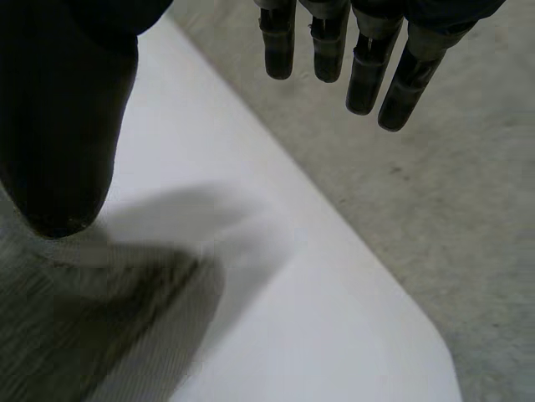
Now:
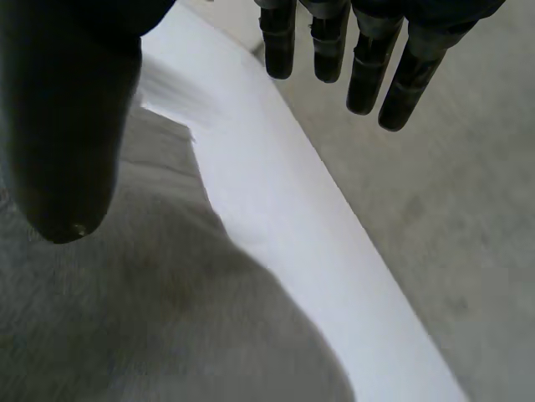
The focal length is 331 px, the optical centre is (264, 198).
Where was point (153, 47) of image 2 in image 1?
out of view
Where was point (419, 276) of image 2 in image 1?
[248, 70]
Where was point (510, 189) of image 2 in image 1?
out of view
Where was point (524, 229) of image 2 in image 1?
out of view
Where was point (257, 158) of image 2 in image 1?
out of view
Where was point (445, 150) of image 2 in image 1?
out of view
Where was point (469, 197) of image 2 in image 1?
out of view
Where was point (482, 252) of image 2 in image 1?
[302, 19]
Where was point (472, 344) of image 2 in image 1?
[306, 123]
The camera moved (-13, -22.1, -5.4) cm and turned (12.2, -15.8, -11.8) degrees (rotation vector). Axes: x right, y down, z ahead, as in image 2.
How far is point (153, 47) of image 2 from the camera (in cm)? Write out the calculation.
Match in image 1: out of view, so can't triangulate
Depth by eye ≈ 45.5 cm
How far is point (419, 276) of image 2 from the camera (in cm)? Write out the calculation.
Match in image 1: (248, 70)
Lens distortion: small
Without the rotation = (248, 70) rotated by (-12.2, 15.8, 11.8) degrees = (358, 152)
Parallax in y = 152 - 276 = -124 px
Pixels from centre = 152 - 198 = -46 px
Depth = (focal length × move down - pixels from centre × move ahead) / parallax = (331 × (-22.1) - (-46) × (-5.4)) / (-124) = (-7315.1 - 248.4) / (-124) = -7563.5 / (-124) = 61.0 cm
